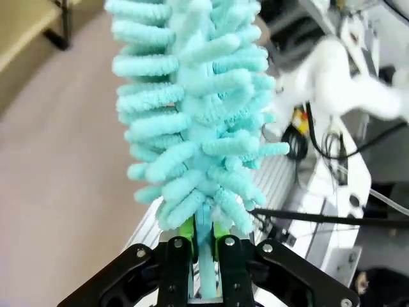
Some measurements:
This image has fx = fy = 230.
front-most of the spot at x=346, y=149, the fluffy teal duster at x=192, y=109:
the fluffy teal duster at x=192, y=109
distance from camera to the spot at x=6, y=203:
373 millimetres
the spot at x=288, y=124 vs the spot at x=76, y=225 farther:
the spot at x=288, y=124
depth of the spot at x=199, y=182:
110 millimetres
